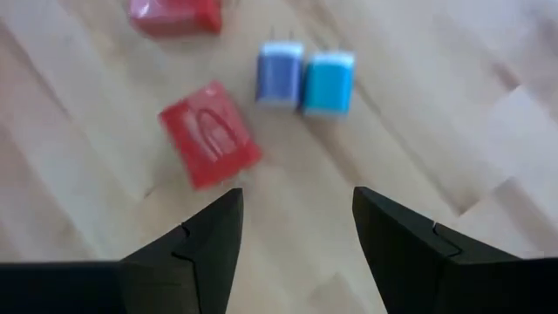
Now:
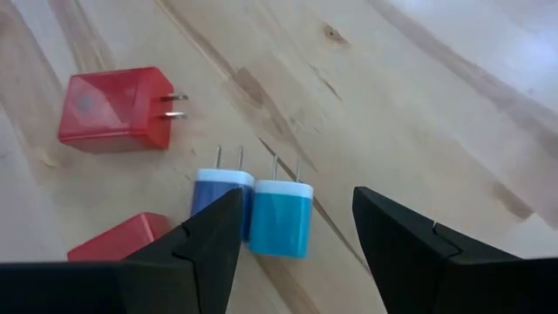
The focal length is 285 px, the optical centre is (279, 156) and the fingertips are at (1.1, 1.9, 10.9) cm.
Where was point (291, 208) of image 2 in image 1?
[338, 77]
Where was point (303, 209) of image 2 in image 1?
[346, 78]
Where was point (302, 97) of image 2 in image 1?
out of view
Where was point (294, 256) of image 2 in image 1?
[338, 112]
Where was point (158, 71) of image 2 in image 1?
out of view
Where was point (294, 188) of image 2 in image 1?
[340, 60]
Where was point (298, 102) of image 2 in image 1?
out of view
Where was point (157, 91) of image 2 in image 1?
out of view
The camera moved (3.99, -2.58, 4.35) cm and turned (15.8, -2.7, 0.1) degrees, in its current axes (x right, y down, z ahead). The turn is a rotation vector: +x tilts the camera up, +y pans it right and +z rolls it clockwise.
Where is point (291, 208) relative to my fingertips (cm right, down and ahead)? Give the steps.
Same point in image 1: (338, 77)
Lens distortion: small
Corrected for the turn = (338, 77) rotated by (-15.8, 2.7, -0.1) degrees = (350, 157)
Disparity in x = 350 - 291 = 59 px
Pixels from centre = 350 - 279 = 71 px
Depth = (focal length · move right - pixels from centre · move ahead) / disparity = (285 · 3.99 - 71 · 4.35) / 59 = (1137.15 - 308.85) / 59 = 828.3 / 59 = 14.0 cm
Right of the camera = (x - centre x) · depth / focal length = (291 - 279) · 14.0 / 285 = 0.6 cm
Down from the camera = (y - centre y) · depth / focal length = (208 - 156) · 14.0 / 285 = 2.6 cm
From the fingertips = (right, down, depth) - fingertips = (0.6, 2.6, 14.0) - (1.1, 1.9, 10.9) = (-0.5, 0.7, 3.1) cm
Between the fingers? no
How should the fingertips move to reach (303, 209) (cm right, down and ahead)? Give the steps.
Same point in image 1: (346, 78)
Lens distortion: small
Corrected for the turn = (346, 78) rotated by (-15.8, 2.7, -0.1) degrees = (358, 158)
Disparity in x = 358 - 303 = 55 px
Pixels from centre = 358 - 279 = 79 px
Depth = (focal length · move right - pixels from centre · move ahead) / disparity = (285 · 3.99 - 79 · 4.35) / 55 = (1137.15 - 343.65) / 55 = 793.5 / 55 = 14.4 cm
Right of the camera = (x - centre x) · depth / focal length = (303 - 279) · 14.4 / 285 = 1.2 cm
Down from the camera = (y - centre y) · depth / focal length = (209 - 156) · 14.4 / 285 = 2.7 cm
From the fingertips = (right, down, depth) - fingertips = (1.2, 2.7, 14.4) - (1.1, 1.9, 10.9) = (0.1, 0.8, 3.5) cm
Between the fingers? no
